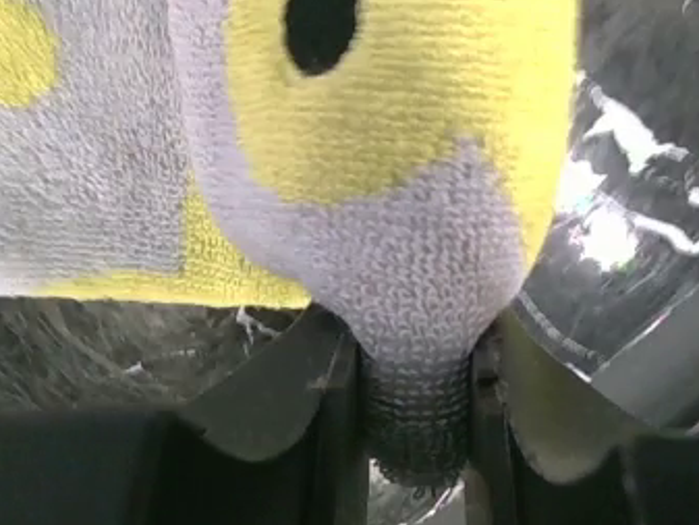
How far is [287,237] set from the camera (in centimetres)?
11.3

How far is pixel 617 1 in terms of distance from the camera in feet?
0.514

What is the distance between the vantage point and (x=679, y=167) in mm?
168

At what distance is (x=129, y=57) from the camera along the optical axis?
0.156m

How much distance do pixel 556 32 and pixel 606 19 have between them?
0.064 m

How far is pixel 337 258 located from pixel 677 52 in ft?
0.320

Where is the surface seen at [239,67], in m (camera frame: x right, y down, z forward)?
(-0.015, -0.028, 0.115)

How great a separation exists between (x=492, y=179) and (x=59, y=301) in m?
0.107

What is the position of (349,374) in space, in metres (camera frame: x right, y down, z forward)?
(0.000, 0.013, 0.097)

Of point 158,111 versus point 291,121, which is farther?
point 158,111

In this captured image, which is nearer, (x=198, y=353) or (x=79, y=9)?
(x=79, y=9)

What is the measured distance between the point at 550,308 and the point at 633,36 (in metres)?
0.061

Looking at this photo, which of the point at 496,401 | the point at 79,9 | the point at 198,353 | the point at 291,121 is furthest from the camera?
the point at 198,353

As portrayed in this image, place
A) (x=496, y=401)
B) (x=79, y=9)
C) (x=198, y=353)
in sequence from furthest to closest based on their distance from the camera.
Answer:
1. (x=198, y=353)
2. (x=79, y=9)
3. (x=496, y=401)

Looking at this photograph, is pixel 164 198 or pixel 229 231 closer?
pixel 229 231

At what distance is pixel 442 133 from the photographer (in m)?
0.100

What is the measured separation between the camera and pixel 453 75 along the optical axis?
98mm

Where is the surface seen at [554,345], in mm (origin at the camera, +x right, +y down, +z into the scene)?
(46, 19, 180)

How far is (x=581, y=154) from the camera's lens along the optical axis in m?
0.167

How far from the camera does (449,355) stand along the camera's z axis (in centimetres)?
10.7

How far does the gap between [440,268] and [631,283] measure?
8.9 centimetres

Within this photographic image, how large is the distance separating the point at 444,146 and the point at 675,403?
0.404 ft

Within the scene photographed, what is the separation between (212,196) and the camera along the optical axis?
126mm
